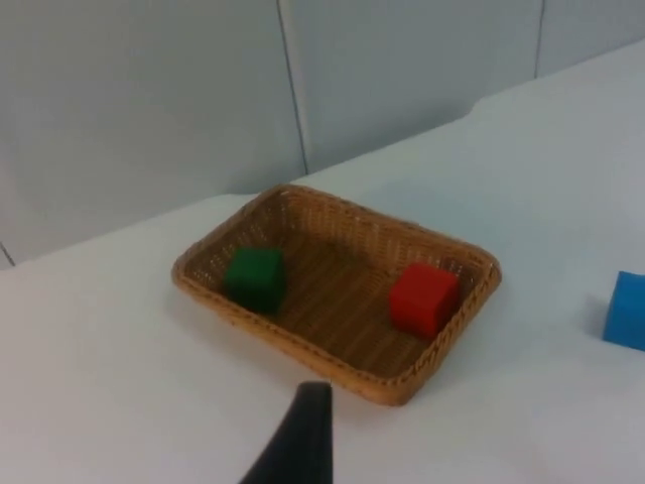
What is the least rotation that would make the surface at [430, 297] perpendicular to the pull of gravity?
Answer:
~5°
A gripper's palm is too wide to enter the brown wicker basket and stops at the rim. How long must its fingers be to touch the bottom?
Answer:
~0.055 m
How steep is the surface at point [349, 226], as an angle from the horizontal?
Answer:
~72°
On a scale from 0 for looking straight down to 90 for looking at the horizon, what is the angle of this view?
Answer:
~50°
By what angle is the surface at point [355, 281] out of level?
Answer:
~1°
